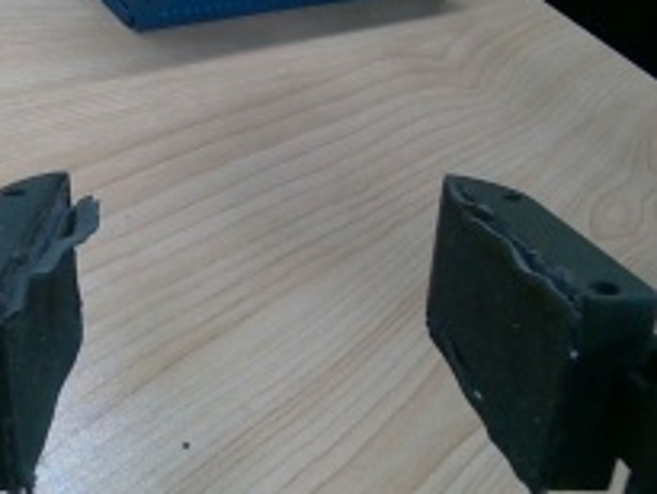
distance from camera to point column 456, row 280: 0.108 m.
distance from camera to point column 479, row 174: 0.325 m.
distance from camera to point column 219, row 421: 0.182 m.
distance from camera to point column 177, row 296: 0.203 m.
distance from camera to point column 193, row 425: 0.178 m.
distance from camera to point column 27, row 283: 0.078 m.
